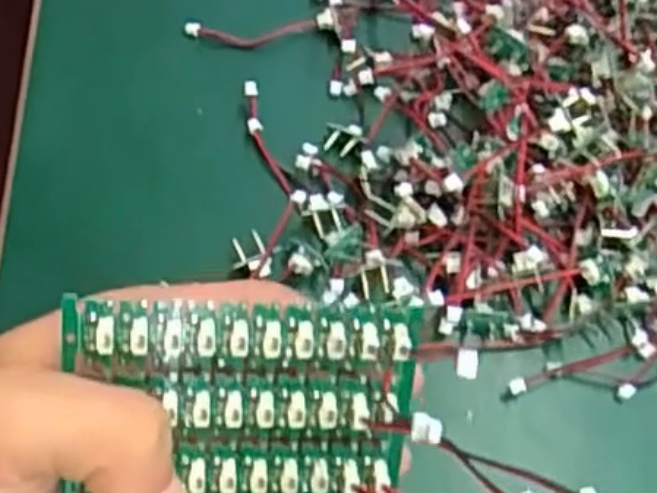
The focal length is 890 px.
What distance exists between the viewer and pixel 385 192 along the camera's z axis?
306 mm

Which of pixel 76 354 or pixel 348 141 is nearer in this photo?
pixel 76 354

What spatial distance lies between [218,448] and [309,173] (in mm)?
128

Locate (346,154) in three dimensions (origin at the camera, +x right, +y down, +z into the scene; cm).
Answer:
(0.6, -3.2, 31.8)

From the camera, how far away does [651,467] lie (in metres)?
0.277

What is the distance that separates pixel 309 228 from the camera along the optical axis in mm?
304

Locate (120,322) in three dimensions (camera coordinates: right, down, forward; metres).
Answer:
(-0.046, 0.017, 0.193)

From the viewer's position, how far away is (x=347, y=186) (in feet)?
1.026

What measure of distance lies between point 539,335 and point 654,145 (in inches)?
2.97

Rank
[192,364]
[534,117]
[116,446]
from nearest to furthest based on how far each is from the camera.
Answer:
1. [116,446]
2. [192,364]
3. [534,117]

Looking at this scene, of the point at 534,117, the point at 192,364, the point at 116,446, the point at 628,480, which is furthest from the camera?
the point at 534,117

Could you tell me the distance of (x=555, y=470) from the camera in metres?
0.271

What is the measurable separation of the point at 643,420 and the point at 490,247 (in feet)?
0.235

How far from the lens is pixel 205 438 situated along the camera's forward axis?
209mm

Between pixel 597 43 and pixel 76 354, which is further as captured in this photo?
pixel 597 43

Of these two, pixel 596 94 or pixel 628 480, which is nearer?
pixel 628 480

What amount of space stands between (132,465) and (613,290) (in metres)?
0.180

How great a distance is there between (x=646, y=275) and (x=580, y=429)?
57 millimetres

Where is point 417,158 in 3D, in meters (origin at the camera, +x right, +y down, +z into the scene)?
(0.029, -0.029, 0.305)

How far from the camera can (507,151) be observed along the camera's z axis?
0.299m

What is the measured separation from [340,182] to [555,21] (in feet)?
0.314

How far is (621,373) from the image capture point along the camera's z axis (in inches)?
11.44

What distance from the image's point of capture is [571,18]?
12.85 inches
